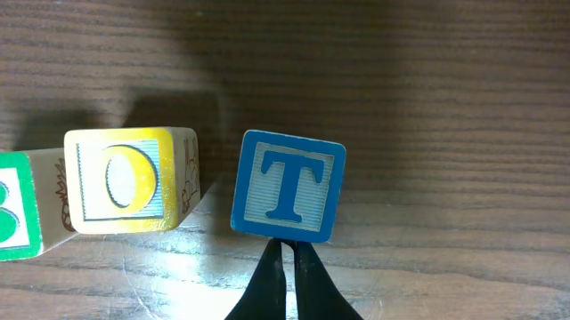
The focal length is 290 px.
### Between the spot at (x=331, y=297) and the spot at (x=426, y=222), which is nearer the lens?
The spot at (x=331, y=297).

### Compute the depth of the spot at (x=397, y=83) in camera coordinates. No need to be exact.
Roughly 0.11m.

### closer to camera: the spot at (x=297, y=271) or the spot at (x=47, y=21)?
The spot at (x=297, y=271).

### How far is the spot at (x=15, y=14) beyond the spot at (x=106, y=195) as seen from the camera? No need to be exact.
Roughly 0.02m.

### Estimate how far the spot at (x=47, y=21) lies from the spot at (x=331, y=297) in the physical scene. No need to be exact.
Roughly 0.13m.

